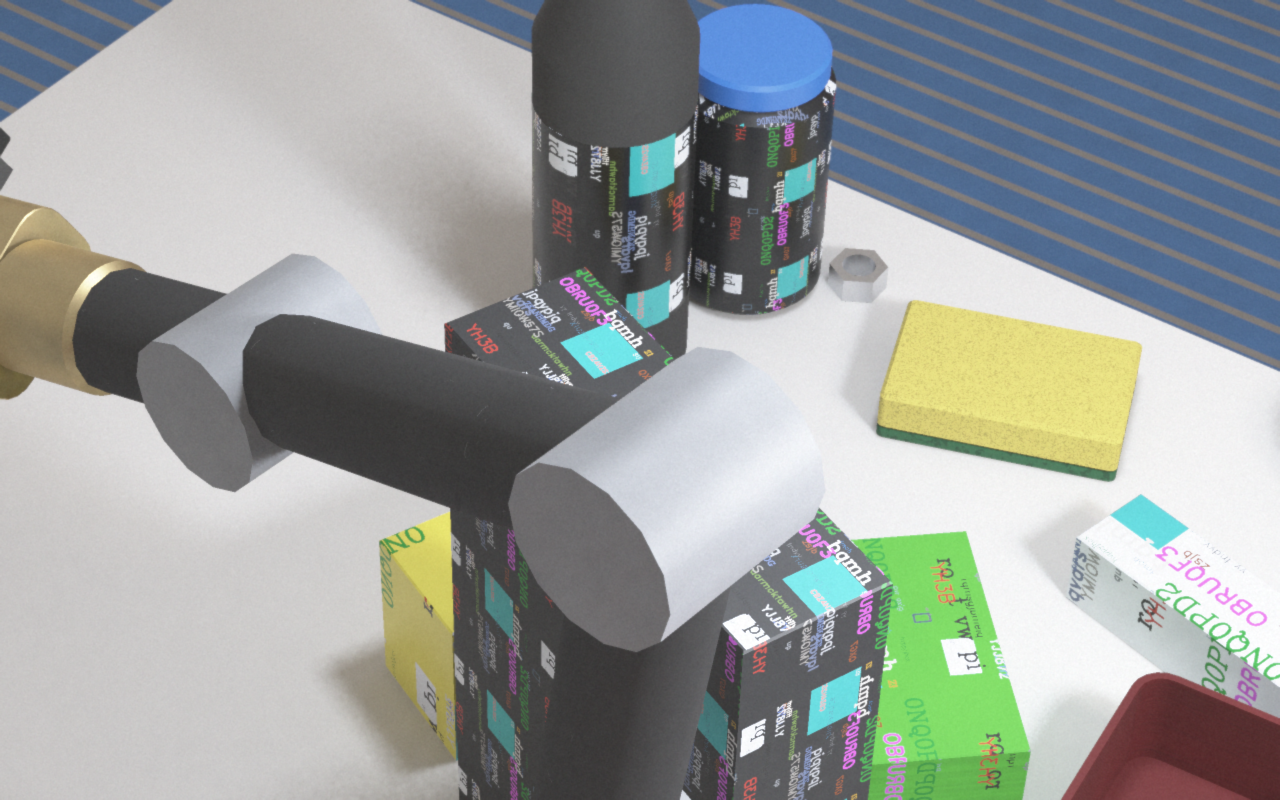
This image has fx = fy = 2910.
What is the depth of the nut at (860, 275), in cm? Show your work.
Actual size ≈ 2.8 cm
Opposite edges: (829, 273), (886, 277)
Size in the image = √((886 − 829)² + (277 − 273)²) = 57 px
Depth = focal length × actual size ÷ size in the image = 2910 × 2.8 ÷ 57 = 142.9 cm
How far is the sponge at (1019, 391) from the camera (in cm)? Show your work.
Actual size ≈ 11.4 cm
Opposite edges: (889, 365), (1128, 413)
Size in the image = √((1128 − 889)² + (413 − 365)²) = 244 px
Depth = focal length × actual size ÷ size in the image = 2910 × 11.4 ÷ 244 = 136.0 cm
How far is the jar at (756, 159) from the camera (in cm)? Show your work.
Actual size ≈ 6.6 cm
Opposite edges: (695, 157), (829, 162)
Size in the image = √((829 − 695)² + (162 − 157)²) = 134 px
Depth = focal length × actual size ÷ size in the image = 2910 × 6.6 ÷ 134 = 143.3 cm
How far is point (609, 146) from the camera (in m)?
1.303
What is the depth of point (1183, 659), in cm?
126.5
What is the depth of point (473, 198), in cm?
151.4
